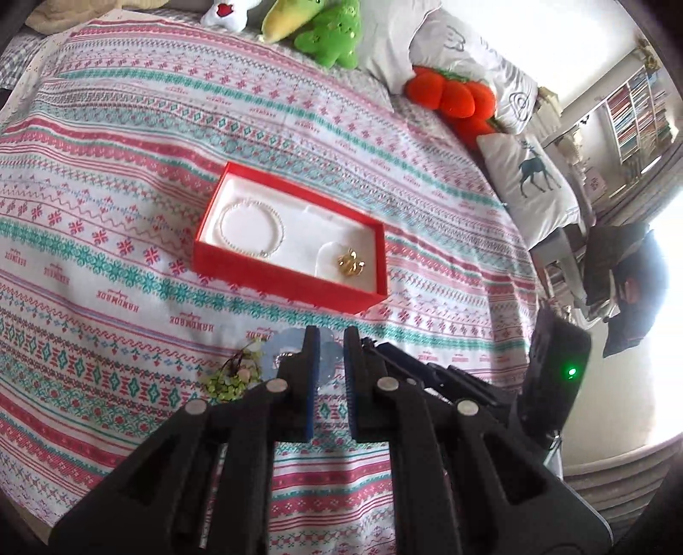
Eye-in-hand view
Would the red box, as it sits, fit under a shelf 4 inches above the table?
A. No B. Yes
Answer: B
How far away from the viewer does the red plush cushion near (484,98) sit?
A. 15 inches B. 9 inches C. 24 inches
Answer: C
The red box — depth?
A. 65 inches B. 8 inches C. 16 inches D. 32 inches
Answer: B
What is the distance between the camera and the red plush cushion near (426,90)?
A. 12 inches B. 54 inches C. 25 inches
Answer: C
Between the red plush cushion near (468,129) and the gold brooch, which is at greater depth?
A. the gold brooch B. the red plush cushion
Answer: B
